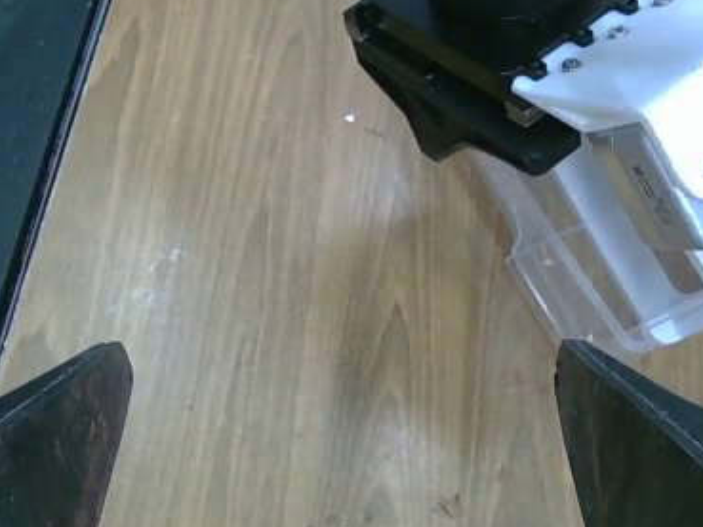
Pixel 187,122 appears at a camera distance of 16.2 in.
Pixel 616,92 appears at a camera distance of 7.6 in.
Pixel 119,379 appears at a camera distance of 5.8 in.
Pixel 330,432 appears at a camera distance of 13.9 in.
Pixel 328,92 appears at a camera distance of 16.7 in.
Pixel 294,415 appears at a camera distance of 14.0 in.
